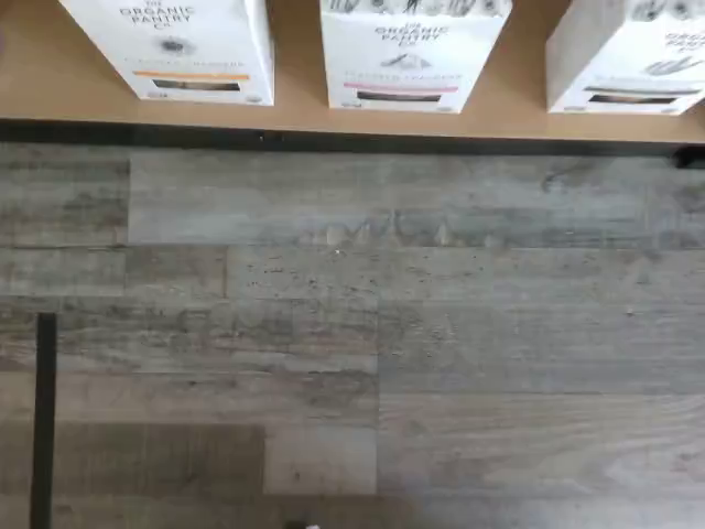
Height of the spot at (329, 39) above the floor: 21.3 centimetres
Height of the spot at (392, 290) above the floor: 0.0 centimetres
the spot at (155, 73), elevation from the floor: 13.6 centimetres
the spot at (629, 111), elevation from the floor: 8.3 centimetres
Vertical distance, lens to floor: 65.1 centimetres
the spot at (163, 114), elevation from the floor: 7.2 centimetres
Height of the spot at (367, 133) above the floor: 6.9 centimetres
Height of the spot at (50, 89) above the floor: 7.3 centimetres
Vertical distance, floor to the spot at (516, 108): 7.1 centimetres
